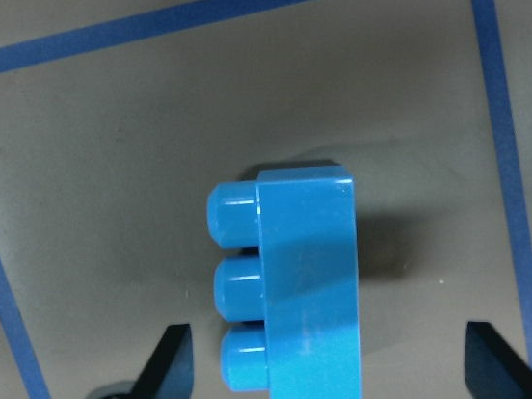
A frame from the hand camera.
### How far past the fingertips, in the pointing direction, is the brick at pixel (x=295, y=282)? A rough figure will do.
0.02 m.

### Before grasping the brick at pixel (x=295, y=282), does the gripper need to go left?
Yes.

